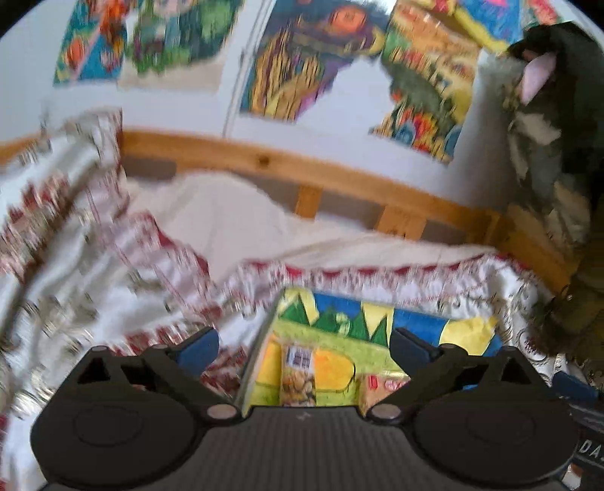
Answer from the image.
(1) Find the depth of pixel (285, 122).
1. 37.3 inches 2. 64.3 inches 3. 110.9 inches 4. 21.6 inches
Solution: 4.
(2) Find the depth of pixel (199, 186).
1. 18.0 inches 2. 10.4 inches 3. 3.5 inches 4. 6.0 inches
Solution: 1.
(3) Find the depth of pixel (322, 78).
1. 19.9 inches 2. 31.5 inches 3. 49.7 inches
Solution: 1.
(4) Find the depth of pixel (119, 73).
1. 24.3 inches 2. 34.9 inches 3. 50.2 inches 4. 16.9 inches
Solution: 4.
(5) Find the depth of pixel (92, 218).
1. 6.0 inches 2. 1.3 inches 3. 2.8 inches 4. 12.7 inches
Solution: 4.
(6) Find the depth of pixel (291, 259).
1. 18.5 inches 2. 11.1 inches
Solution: 1.
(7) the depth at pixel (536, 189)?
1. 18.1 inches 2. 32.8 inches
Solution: 1.
